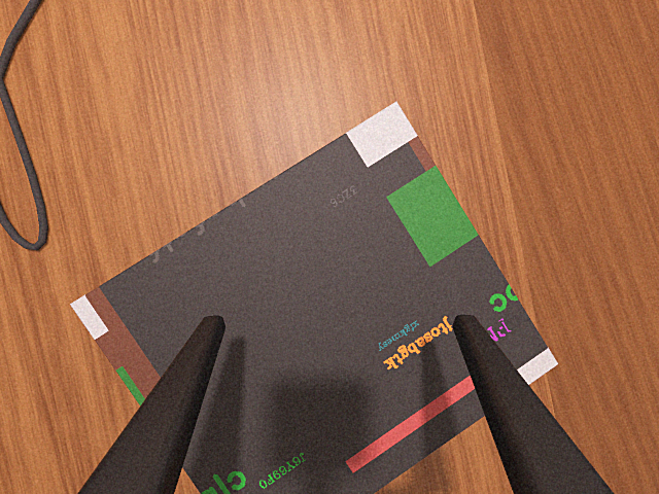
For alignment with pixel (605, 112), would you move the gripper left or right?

Right

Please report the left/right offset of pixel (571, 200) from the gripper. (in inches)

Right 6.3 in

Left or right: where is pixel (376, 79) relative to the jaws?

Right

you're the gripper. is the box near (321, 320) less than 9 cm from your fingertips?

Yes

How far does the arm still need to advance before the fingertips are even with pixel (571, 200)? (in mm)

~112 mm

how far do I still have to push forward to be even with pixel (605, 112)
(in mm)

~150 mm

